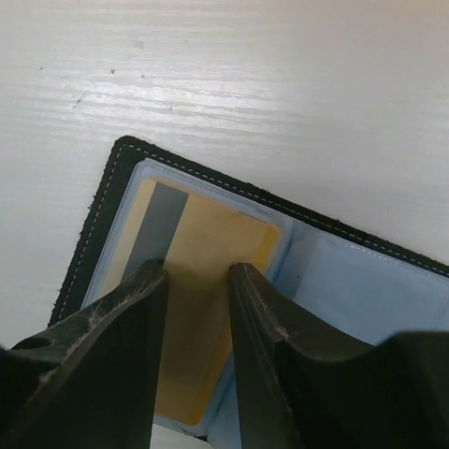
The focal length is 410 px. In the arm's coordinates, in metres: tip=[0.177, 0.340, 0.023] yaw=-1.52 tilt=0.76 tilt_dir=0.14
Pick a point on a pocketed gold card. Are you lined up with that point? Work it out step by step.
Pocketed gold card: pixel (185, 229)
Where the gripper would land if it went straight down: (196, 272)
Offset right in the picture: about -0.004 m
Offset up in the picture: about 0.016 m
Picture right, in the arm's axes = (cos(yaw), sin(yaw)) = (cos(-1.52), sin(-1.52)) = (0.051, -0.999)
Picture up, in the arm's axes = (-sin(yaw), cos(yaw)) = (0.999, 0.051)
Move = offset right * picture right + offset up * picture up = -0.004 * (0.051, -0.999) + 0.016 * (0.999, 0.051) = (0.016, 0.005) m
Goal = tip + move = (0.177, 0.340) + (0.016, 0.005) = (0.193, 0.345) m
Length of the move = sqrt(0.016^2 + 0.005^2) = 0.017 m
Lined up (within 0.02 m)? 0.017 < 0.02, so yes
